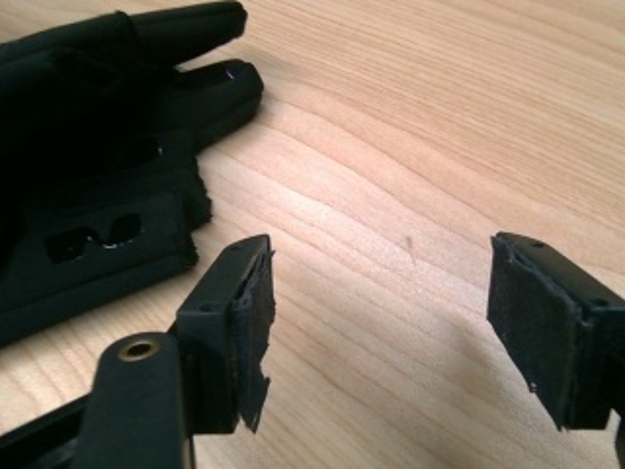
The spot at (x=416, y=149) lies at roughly 14.9 cm from the camera.
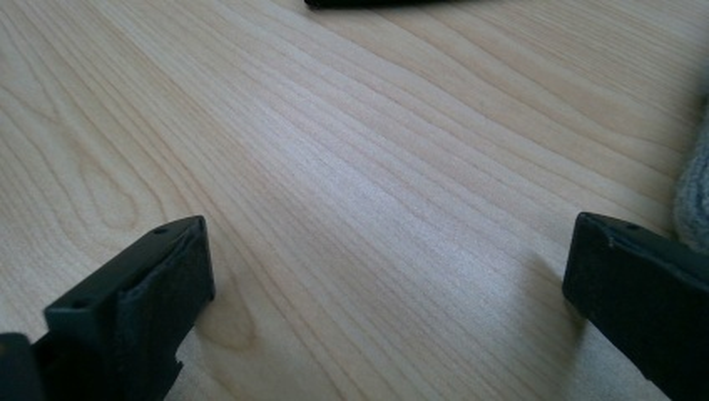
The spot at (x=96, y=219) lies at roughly 10.4 cm from the camera.
